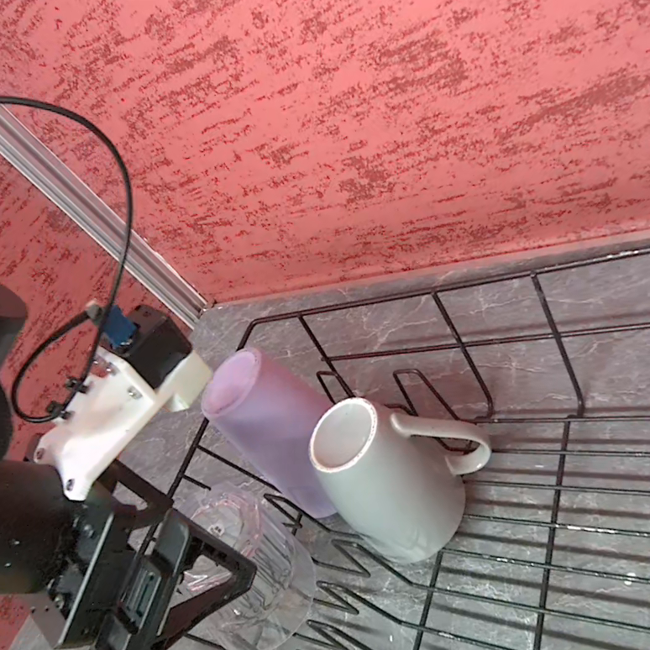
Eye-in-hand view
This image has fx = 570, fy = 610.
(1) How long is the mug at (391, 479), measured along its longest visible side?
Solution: 5in.
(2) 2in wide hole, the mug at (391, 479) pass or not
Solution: No.
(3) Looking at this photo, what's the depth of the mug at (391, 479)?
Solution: 14in.
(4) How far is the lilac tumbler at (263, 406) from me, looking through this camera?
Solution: 16in.
